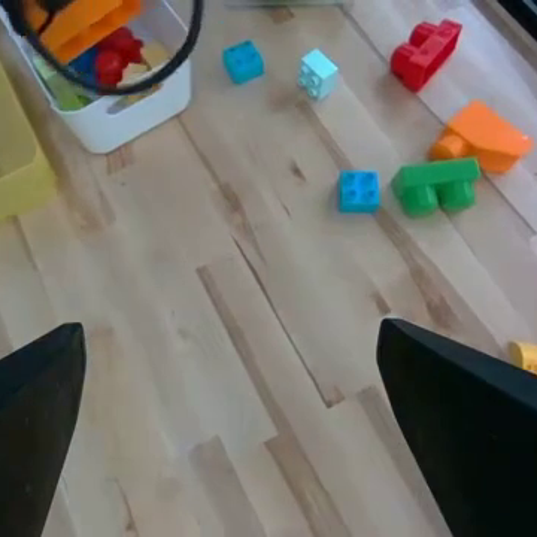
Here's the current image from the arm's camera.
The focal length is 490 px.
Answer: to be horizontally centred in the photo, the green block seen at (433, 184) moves left.
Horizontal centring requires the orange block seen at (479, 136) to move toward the left.
